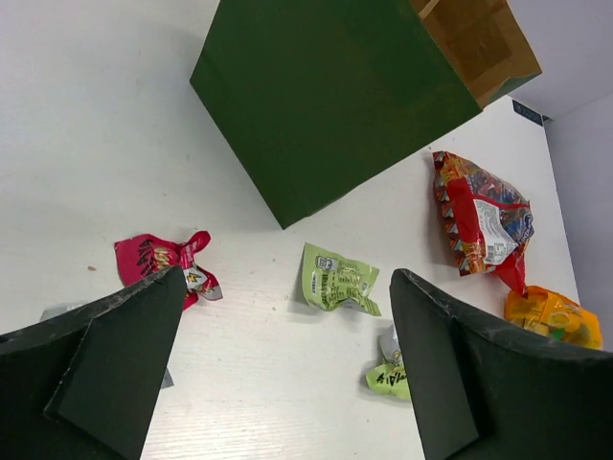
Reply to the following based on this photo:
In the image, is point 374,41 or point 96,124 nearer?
point 374,41

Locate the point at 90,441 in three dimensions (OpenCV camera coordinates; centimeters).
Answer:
(-4.9, 4.8, 8.6)

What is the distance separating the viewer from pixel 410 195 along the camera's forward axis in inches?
22.76

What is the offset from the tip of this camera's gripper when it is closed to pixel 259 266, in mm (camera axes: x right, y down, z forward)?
(-40, 21, 277)

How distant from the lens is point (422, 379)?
111 millimetres

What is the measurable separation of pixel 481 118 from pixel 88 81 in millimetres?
680

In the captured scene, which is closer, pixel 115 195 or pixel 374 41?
pixel 374 41

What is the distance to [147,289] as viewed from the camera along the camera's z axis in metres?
0.118

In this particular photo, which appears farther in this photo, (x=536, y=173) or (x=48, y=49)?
(x=536, y=173)

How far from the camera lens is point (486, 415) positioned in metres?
0.073

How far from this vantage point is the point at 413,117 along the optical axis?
257mm

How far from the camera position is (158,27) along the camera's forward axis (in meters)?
0.443

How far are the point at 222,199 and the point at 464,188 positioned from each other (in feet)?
1.177

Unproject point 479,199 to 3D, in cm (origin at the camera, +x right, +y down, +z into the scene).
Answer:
(26.4, -4.9, 54.8)

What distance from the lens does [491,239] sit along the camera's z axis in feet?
1.718

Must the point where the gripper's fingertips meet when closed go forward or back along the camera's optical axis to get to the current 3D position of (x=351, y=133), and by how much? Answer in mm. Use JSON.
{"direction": "forward", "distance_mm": 154}

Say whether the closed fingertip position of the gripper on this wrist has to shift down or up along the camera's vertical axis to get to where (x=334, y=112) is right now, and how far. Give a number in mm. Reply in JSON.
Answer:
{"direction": "up", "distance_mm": 115}

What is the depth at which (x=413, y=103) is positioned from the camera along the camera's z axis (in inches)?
9.95

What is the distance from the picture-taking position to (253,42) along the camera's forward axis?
334 mm

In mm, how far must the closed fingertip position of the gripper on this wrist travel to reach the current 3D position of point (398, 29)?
182

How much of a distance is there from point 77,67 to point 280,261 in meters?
0.297

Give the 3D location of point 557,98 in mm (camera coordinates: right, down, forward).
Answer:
(577, -302, 829)

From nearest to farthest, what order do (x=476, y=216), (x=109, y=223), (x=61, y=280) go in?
(x=61, y=280), (x=109, y=223), (x=476, y=216)

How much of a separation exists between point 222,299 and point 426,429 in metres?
0.313

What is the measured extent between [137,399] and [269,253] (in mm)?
328

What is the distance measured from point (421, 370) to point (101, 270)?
0.324m

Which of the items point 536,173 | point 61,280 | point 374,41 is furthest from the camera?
point 536,173
